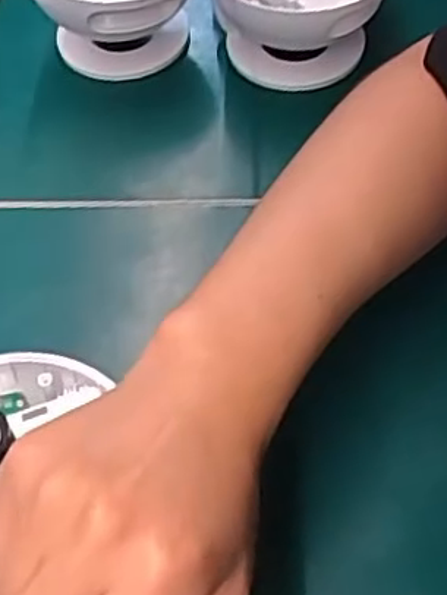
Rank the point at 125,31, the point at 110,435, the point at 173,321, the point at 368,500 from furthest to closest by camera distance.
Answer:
the point at 125,31 > the point at 368,500 > the point at 173,321 > the point at 110,435

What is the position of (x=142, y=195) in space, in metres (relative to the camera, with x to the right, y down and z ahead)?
(-0.049, -0.062, 0.532)

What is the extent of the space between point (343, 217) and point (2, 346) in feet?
0.680

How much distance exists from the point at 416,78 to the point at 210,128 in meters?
0.166

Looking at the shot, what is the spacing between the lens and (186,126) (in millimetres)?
578

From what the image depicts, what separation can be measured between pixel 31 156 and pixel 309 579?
0.306 m

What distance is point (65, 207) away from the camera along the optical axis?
0.526m

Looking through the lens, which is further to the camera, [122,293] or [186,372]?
[122,293]

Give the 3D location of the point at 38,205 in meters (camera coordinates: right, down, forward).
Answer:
(-0.112, -0.055, 0.526)

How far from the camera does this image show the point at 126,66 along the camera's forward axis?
0.587 m

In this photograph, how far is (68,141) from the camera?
22.19 inches

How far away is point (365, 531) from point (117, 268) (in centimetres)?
19.5

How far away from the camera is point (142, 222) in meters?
0.516

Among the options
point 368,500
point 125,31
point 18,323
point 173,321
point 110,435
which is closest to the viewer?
point 110,435

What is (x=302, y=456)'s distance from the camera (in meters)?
0.423

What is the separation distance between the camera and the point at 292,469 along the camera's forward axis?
420 millimetres

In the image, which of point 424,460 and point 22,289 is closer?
point 424,460

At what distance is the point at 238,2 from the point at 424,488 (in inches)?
11.45

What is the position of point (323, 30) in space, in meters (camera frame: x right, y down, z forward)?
(0.060, -0.160, 0.519)

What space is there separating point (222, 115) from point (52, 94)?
0.380ft

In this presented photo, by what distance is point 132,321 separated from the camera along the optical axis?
0.483 metres

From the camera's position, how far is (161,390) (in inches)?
12.72

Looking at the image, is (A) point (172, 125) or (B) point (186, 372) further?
(A) point (172, 125)
